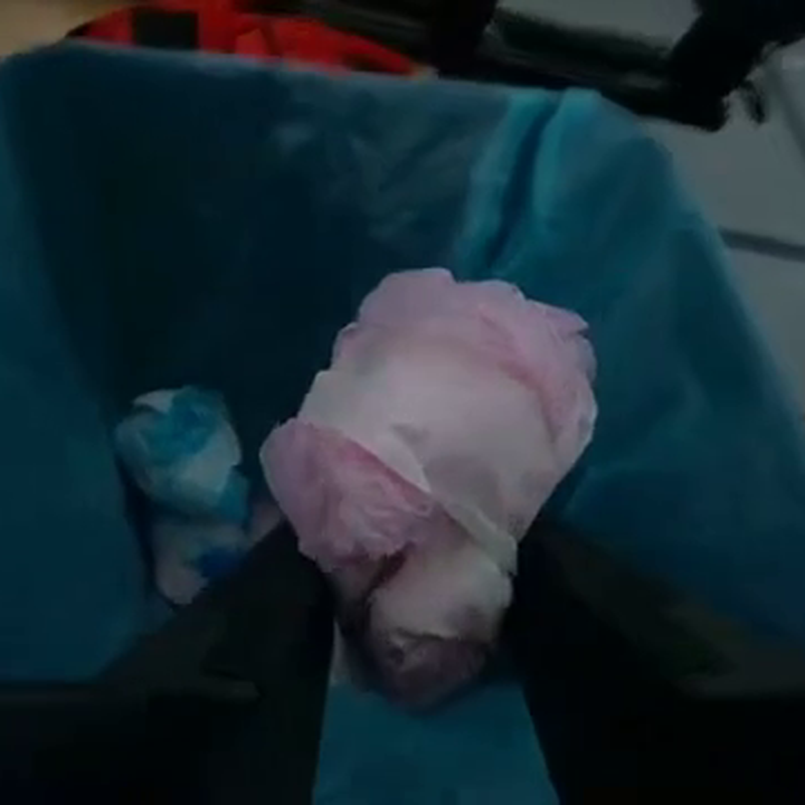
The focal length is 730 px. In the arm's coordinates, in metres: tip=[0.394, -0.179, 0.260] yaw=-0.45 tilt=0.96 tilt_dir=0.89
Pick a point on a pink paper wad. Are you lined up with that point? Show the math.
Pink paper wad: at (430, 504)
Spot straight below the gripper: (423, 535)
Gap right in the image ≈ -0.008 m
Gap up in the image ≈ -0.005 m, ignoring height (the point only appears above the landing spot because of the viewpoint)
Image right, in the arm's axes = (cos(yaw), sin(yaw)) = (cos(-0.45), sin(-0.45)) = (0.900, -0.435)
Image up, in the arm's axes = (-sin(yaw), cos(yaw)) = (0.435, 0.900)
Move = gap right × image right + gap up × image up = -0.008 × (0.900, -0.435) + (-0.005) × (0.435, 0.900) = (-0.009, -0.001) m
Goal = tip + move = (0.394, -0.179) + (-0.009, -0.001) = (0.385, -0.180) m
Distance to move = √((-0.009)² + (-0.001)²) = 0.009 m
Lined up (within 0.02 m)? 0.009 < 0.02, so yes
